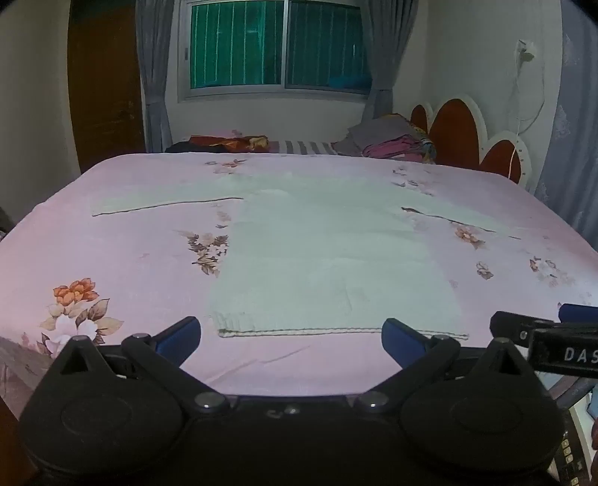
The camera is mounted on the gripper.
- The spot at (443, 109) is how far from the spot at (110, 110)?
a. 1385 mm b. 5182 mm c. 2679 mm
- c.
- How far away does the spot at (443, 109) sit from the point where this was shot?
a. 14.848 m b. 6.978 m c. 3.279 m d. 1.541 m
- d.
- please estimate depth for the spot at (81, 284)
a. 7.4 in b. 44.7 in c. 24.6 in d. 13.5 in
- d.
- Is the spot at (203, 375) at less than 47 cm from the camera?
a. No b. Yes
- b.
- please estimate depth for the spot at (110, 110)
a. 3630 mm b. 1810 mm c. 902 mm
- b.
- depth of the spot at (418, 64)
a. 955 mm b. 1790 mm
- b.
